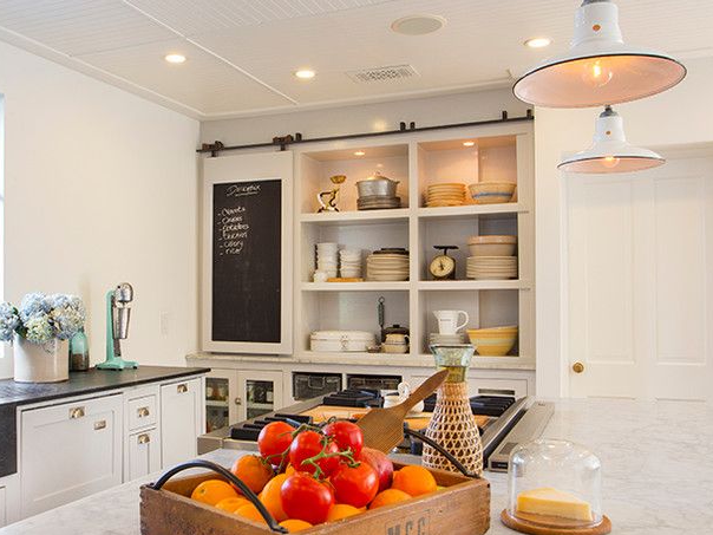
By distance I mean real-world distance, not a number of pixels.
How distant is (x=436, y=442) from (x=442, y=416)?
7 cm

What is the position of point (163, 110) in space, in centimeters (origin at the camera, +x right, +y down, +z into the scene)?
(-128, -104, 490)

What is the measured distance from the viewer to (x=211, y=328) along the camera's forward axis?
5.19m

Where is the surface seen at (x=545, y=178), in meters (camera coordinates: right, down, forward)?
(1.07, -0.50, 4.39)

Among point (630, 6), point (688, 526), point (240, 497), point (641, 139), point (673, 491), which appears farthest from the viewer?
point (641, 139)

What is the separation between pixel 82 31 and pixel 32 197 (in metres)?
0.87

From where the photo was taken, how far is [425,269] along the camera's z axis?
5.02 meters

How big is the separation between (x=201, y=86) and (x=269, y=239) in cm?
113

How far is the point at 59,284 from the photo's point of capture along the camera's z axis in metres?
3.86

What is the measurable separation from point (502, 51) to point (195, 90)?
184cm

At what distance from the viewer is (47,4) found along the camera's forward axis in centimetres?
316

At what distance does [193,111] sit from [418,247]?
1.81 m

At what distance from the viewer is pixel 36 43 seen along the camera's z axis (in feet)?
11.8

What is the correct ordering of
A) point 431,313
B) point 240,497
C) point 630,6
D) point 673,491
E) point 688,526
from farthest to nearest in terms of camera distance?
point 431,313
point 630,6
point 673,491
point 688,526
point 240,497

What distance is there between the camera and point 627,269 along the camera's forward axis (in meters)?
4.52

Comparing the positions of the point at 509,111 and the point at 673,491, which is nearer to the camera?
the point at 673,491

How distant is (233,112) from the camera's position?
5.18 meters

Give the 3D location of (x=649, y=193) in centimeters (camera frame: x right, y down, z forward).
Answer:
(168, -43, 450)

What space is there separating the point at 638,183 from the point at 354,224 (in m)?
1.84

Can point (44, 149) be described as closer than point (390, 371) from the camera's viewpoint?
Yes

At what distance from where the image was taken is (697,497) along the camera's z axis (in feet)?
5.18

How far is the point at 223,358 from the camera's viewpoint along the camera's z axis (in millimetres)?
5082

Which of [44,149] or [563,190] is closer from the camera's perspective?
[44,149]
